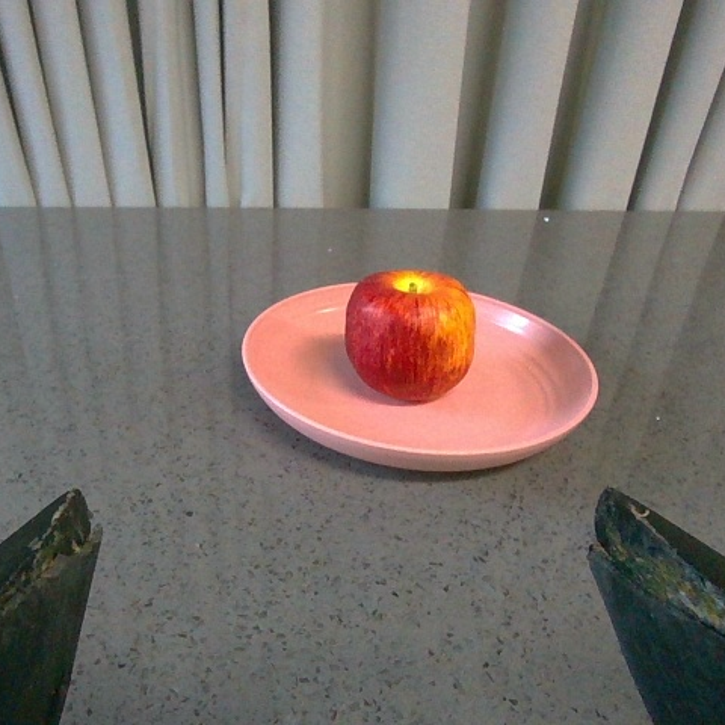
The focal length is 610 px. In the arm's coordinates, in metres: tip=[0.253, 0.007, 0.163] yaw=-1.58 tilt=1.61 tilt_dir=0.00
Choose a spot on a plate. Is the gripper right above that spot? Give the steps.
Plate: at (527, 391)
Where the gripper would land: below the picture
Error right in the picture ≈ 0.133 m
Error up in the picture ≈ 0.213 m
Picture right, in the arm's axes = (cos(yaw), sin(yaw)) = (cos(-1.58), sin(-1.58)) = (-0.009, -1.000)
Picture up, in the arm's axes = (-sin(yaw), cos(yaw)) = (1.000, -0.009)
Move = error right * picture right + error up * picture up = 0.133 * (-0.009, -1.000) + 0.213 * (1.000, -0.009) = (0.212, -0.135) m
Goal = tip + move = (0.253, 0.007) + (0.212, -0.135) = (0.465, -0.128) m
Length of the move = sqrt(0.212^2 + (-0.135)^2) = 0.251 m
Lined up (within 0.02 m)? 0.251 >= 0.02, so no
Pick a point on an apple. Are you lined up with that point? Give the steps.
Apple: at (410, 317)
Where the gripper would land: below the picture
Error right in the picture ≈ 0.056 m
Error up in the picture ≈ 0.194 m
Picture right, in the arm's axes = (cos(yaw), sin(yaw)) = (cos(-1.58), sin(-1.58)) = (-0.009, -1.000)
Picture up, in the arm's axes = (-sin(yaw), cos(yaw)) = (1.000, -0.009)
Move = error right * picture right + error up * picture up = 0.056 * (-0.009, -1.000) + 0.194 * (1.000, -0.009) = (0.193, -0.058) m
Goal = tip + move = (0.253, 0.007) + (0.193, -0.058) = (0.446, -0.051) m
Length of the move = sqrt(0.193^2 + (-0.058)^2) = 0.202 m
Lined up (within 0.02 m)? 0.202 >= 0.02, so no
